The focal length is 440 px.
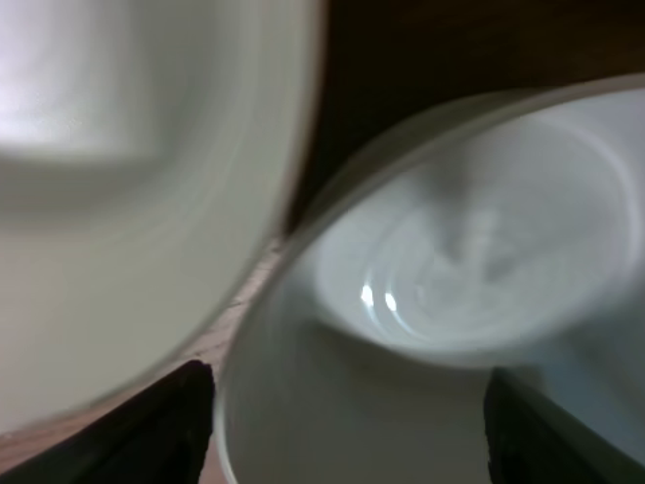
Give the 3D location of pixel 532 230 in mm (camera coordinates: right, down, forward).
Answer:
(55, -3, 110)

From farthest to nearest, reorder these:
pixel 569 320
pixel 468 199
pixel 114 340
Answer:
1. pixel 569 320
2. pixel 468 199
3. pixel 114 340

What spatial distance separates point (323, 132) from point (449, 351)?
0.077 m

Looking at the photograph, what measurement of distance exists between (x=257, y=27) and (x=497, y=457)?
94mm

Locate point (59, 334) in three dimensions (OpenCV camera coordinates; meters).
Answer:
(-0.047, 0.017, 0.081)

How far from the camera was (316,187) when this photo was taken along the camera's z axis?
0.101 m

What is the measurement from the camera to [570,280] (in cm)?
11.9

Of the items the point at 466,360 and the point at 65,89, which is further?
the point at 466,360

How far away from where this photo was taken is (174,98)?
0.294 ft

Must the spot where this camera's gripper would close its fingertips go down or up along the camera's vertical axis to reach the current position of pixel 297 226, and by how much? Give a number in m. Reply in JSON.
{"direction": "up", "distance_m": 0.038}

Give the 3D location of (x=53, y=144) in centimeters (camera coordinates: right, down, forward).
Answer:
(-5.6, -2.0, 9.3)

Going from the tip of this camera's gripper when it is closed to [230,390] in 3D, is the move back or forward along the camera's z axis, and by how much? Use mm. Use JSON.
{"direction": "back", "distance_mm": 19}

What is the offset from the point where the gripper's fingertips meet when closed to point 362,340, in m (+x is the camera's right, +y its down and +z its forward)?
(0.007, -0.006, 0.030)

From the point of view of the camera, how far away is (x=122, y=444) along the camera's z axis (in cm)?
6.7

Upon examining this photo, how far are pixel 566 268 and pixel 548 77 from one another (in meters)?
0.053

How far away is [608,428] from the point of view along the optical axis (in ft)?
0.384

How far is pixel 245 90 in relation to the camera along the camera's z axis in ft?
0.297

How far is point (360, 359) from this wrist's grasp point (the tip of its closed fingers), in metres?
0.031

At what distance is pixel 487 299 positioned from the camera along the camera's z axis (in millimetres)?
121

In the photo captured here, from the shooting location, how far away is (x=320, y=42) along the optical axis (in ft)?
0.284

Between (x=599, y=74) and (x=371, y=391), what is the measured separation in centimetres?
9.8

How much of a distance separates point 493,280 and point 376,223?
39 millimetres

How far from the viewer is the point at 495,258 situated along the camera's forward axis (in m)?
0.114

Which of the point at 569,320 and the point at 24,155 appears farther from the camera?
the point at 569,320

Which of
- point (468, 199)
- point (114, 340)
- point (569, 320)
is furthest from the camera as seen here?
point (569, 320)

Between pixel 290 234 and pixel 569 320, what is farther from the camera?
pixel 569 320

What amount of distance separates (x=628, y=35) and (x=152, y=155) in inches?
4.11
